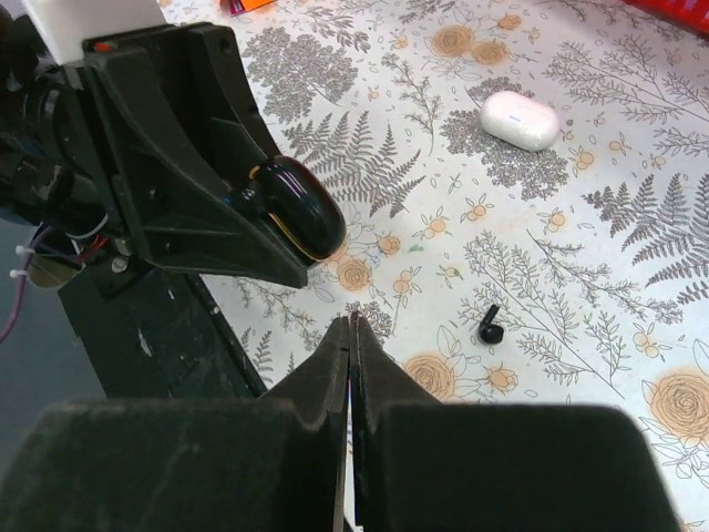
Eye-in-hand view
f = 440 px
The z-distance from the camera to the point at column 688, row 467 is 273 mm.
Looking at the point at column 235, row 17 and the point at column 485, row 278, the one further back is the point at column 235, row 17.
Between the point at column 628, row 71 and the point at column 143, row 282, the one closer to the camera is the point at column 628, row 71.
